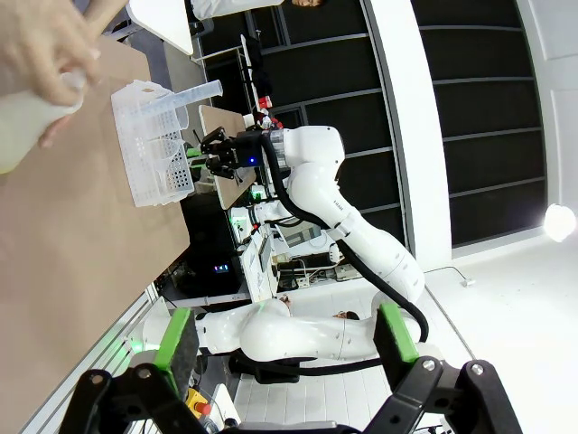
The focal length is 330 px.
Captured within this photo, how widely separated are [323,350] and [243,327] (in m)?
0.212

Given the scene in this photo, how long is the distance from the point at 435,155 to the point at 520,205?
1826mm

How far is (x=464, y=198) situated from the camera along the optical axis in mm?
4519

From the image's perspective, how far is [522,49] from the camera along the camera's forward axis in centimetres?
366.5

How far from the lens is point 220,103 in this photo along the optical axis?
4629 millimetres

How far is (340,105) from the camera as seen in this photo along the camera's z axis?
4.700 metres

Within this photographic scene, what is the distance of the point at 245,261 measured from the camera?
6.238ft

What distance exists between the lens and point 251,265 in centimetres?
200.4

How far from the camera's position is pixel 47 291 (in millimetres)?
375

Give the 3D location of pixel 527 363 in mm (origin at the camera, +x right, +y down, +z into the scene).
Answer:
(2295, 1346, 2301)

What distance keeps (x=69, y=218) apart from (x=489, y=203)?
211.85 inches

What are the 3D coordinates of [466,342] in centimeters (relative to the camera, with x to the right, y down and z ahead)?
(189.5, 126.4, 294.4)

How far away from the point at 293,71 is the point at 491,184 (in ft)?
11.629

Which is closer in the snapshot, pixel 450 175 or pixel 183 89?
pixel 183 89

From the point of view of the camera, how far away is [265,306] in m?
0.805

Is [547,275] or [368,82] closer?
[547,275]

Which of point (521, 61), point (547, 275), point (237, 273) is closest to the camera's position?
point (237, 273)

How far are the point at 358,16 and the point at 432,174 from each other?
106.49 inches

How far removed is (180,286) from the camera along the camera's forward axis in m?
2.460

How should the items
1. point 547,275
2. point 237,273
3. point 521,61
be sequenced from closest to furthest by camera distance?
point 237,273 → point 547,275 → point 521,61

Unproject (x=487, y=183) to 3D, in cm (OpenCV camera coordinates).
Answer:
(310.3, -60.4, 440.2)

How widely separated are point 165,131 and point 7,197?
1.654 ft
